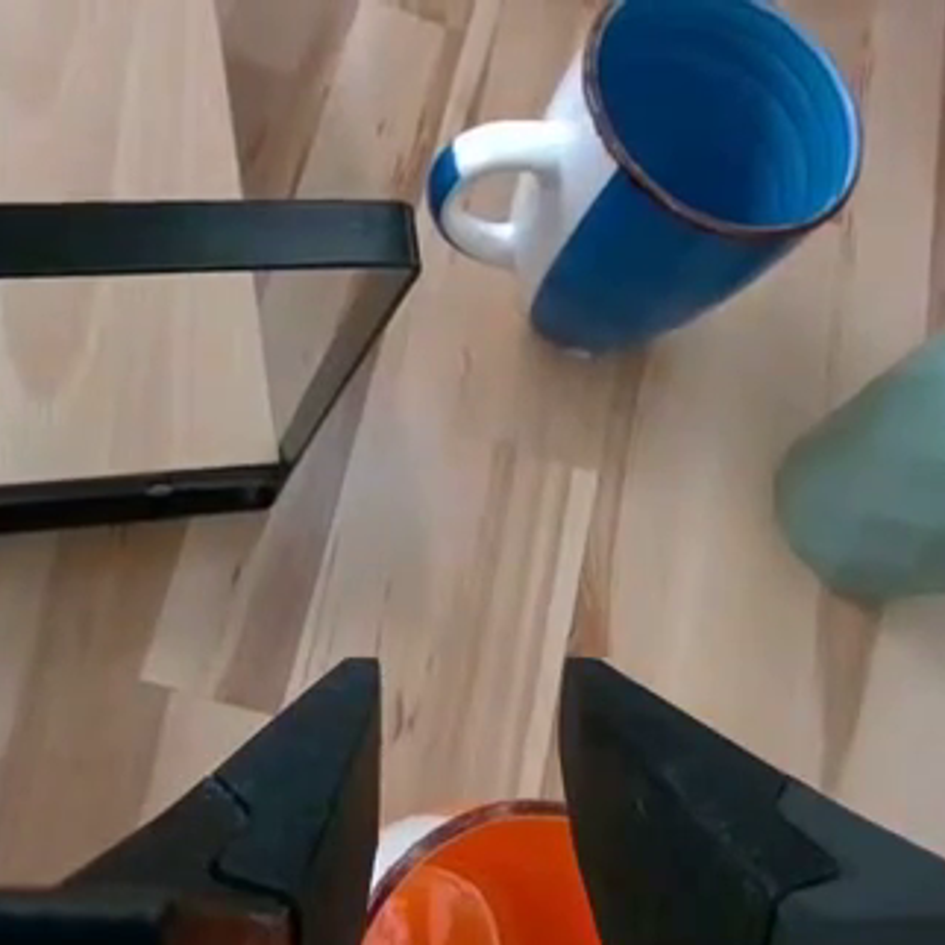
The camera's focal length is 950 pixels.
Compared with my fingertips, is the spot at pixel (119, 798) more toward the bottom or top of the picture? The spot at pixel (119, 798) is closer to the bottom edge than the fingertips.
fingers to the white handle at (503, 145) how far The white handle at (503, 145) is 21.2 cm away.
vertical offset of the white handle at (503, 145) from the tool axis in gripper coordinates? You'd move 6.8 cm up.
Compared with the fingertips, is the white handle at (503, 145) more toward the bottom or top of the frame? The white handle at (503, 145) is closer to the top edge than the fingertips.
